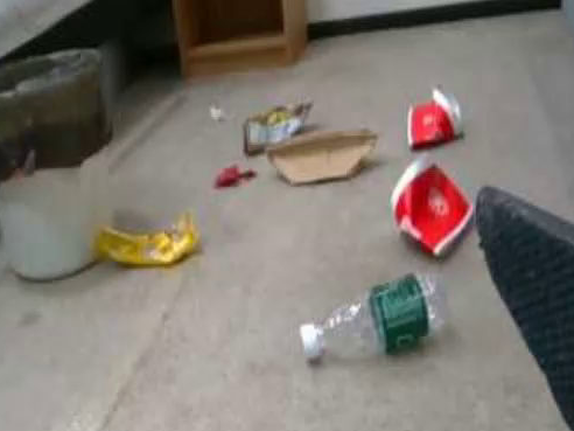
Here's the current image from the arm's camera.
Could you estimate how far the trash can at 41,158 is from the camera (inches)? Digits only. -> 33.4
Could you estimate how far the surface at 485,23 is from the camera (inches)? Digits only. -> 76.0
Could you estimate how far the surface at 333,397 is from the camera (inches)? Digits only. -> 25.7
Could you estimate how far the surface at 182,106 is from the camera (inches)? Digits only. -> 66.0
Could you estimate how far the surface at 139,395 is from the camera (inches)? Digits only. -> 26.9
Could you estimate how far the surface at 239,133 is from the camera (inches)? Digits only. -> 55.7
